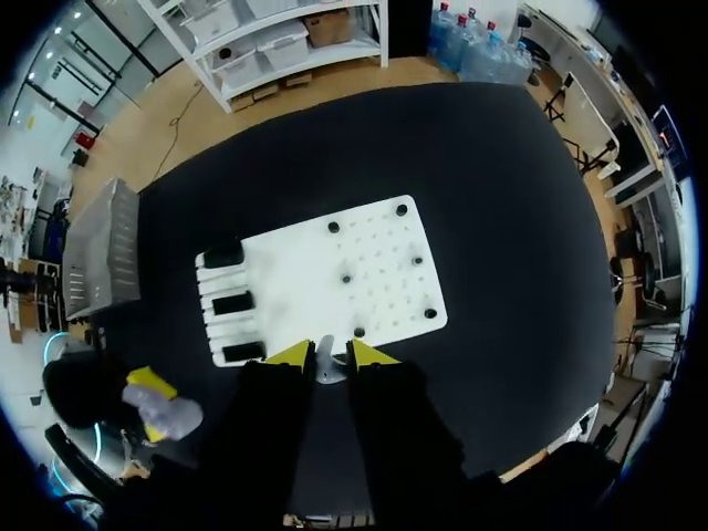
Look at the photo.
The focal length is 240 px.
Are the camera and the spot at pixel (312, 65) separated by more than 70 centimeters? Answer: yes
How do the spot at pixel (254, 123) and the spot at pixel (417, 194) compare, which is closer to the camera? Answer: the spot at pixel (417, 194)
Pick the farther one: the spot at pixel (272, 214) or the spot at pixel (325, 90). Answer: the spot at pixel (325, 90)
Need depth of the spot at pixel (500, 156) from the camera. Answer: 26.0 centimeters
